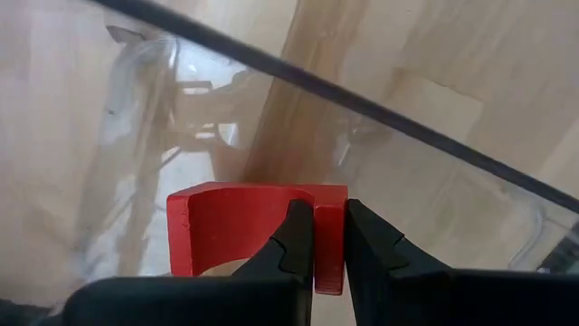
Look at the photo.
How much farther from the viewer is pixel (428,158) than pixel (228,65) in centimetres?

2.5 centimetres

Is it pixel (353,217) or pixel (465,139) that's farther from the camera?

pixel (465,139)

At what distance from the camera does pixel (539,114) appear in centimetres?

14.2 centimetres

